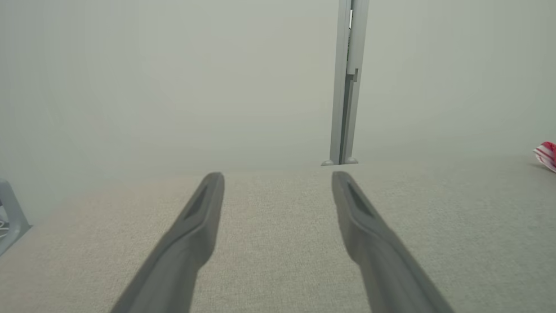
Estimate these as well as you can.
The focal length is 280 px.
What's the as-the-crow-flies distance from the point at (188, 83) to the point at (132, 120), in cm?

18.4 centimeters

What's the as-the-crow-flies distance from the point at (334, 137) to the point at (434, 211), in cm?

47.6 centimeters

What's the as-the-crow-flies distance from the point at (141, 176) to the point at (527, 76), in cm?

114.3 centimeters

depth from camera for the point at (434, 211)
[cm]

33.9 centimeters

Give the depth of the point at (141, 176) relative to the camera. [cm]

79.2 centimeters

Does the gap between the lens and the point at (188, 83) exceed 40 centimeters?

yes

